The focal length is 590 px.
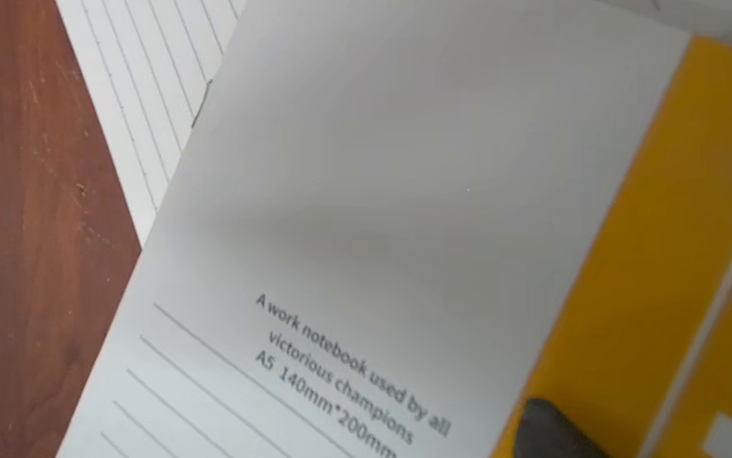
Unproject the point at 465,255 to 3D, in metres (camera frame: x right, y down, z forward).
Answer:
(0.018, 0.004, 0.124)

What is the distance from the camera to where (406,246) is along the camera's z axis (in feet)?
0.42

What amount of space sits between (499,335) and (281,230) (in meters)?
0.05

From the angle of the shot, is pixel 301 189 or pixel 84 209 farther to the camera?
pixel 84 209

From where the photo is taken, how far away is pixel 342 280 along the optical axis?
13.4cm

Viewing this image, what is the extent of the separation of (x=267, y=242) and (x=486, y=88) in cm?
5.9

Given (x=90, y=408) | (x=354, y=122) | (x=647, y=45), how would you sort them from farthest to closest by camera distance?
1. (x=90, y=408)
2. (x=354, y=122)
3. (x=647, y=45)

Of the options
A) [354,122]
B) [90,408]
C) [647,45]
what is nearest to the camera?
[647,45]

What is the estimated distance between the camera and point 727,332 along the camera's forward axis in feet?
0.36

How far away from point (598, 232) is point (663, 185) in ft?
0.04

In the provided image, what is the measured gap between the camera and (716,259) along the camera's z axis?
0.11 m

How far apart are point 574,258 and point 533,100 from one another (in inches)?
1.07

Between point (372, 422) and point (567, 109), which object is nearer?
point (567, 109)

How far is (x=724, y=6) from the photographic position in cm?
10.5

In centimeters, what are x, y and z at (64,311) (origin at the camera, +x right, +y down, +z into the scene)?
(-10.3, 2.6, 19.3)

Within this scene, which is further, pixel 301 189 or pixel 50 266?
pixel 50 266

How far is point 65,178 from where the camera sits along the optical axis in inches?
7.13

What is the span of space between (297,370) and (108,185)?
0.269 ft

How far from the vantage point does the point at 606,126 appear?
11.1 cm

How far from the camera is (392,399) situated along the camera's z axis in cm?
13.4

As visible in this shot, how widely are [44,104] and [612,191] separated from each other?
16.8cm

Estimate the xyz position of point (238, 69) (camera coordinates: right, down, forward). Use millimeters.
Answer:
(-31, -36, 137)

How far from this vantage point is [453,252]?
0.12m
